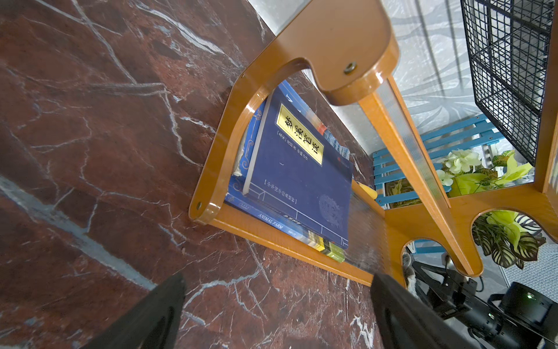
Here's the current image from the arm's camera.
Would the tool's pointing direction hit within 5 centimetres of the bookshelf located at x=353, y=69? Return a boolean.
false
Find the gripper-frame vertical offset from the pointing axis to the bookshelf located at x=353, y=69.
up 8.7 centimetres
